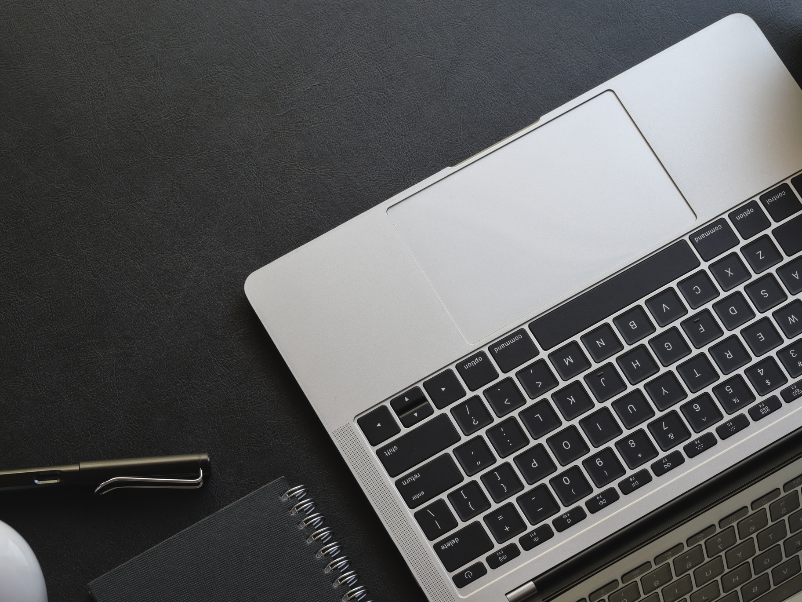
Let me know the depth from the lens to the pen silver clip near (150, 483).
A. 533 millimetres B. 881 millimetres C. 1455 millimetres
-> A. 533 millimetres
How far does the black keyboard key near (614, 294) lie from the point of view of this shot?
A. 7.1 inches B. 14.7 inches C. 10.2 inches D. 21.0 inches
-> D. 21.0 inches
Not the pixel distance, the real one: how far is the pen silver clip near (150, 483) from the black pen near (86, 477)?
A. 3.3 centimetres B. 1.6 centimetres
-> A. 3.3 centimetres
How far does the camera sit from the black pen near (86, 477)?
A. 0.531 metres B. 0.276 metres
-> A. 0.531 metres
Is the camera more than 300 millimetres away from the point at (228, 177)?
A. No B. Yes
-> B. Yes
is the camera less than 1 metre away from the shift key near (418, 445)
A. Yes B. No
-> A. Yes
